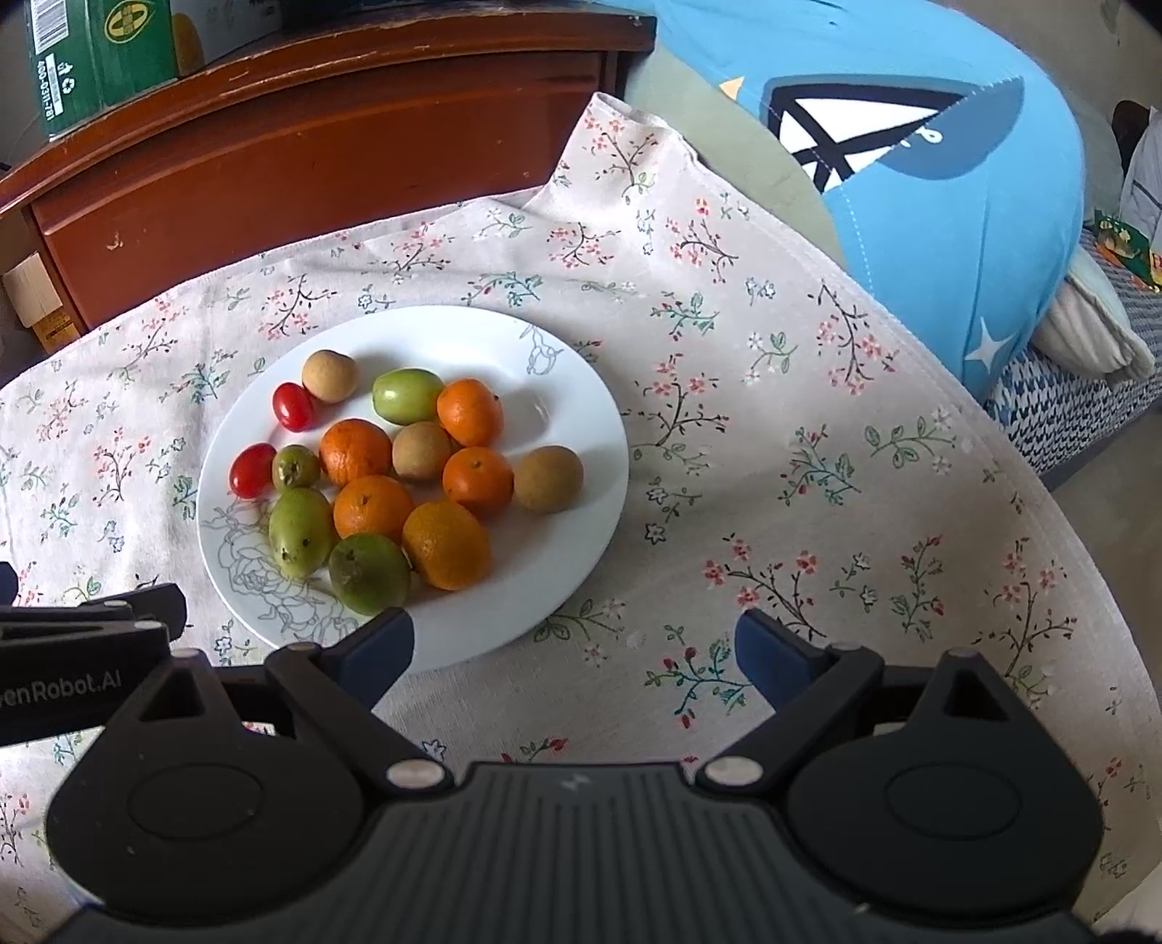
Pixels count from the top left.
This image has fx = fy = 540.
### Does the tan fruit seen at [550, 476] appear to the left or to the right of the red cherry tomato seen at [252, 467] in the frame?
right

### Tell me whether the white plate seen at [554, 398] is left or right of the green fruit seen at [369, 568] in the image.
right

### Is the tan fruit seen at [550, 476] narrow enough for the fingers, given they open to 49 mm?
yes

### With the green fruit seen at [369, 568] as the reference, is the white plate seen at [554, 398] down or up on screen?
up

